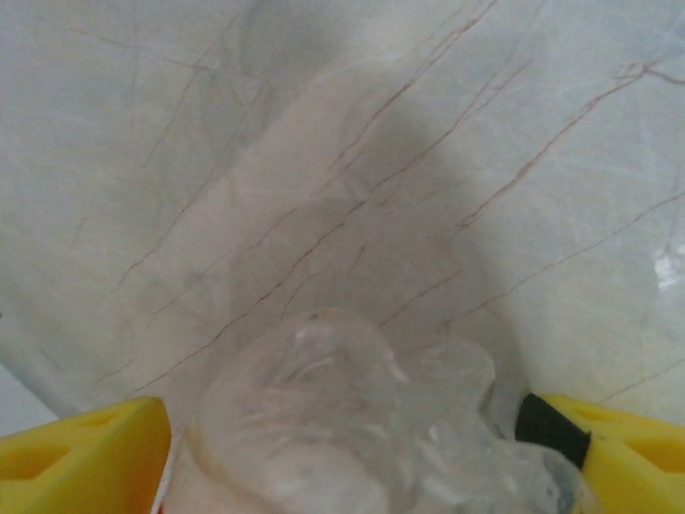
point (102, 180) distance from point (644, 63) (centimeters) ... 11.1
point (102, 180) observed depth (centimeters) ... 10.0
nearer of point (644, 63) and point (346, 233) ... point (644, 63)
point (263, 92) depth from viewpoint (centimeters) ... 8.3
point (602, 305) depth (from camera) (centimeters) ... 8.0
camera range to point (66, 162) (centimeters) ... 10.0
